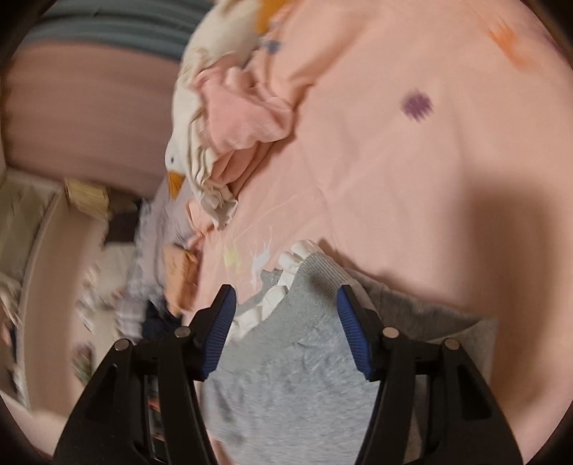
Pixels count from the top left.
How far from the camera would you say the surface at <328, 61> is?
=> 226 mm
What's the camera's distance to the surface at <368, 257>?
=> 165 mm
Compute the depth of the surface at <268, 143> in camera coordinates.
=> 327 mm
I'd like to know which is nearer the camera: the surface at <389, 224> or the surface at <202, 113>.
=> the surface at <389, 224>
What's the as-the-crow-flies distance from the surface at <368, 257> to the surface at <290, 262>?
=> 66 mm
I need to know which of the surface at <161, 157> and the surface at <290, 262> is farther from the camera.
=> the surface at <161, 157>
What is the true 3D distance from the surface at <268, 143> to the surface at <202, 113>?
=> 116 mm
